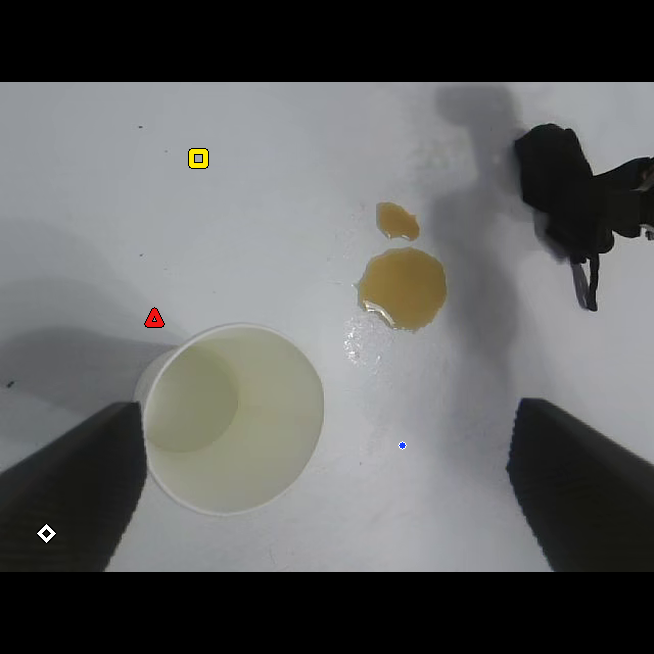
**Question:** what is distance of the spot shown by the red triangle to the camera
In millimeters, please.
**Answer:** Somewhere near 252 millimeters.

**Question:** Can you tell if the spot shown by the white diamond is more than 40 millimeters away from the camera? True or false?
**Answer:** true

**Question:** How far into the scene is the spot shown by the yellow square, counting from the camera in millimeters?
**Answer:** Maybe 266 millimeters.

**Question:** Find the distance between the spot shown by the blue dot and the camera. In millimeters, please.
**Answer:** Roughly 325 millimeters from the viewpoint.

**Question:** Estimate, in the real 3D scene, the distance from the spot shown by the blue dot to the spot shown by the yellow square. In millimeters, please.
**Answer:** Somewhere around 203 millimeters.

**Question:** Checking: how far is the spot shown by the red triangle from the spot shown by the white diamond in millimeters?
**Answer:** roughly 176 millimeters

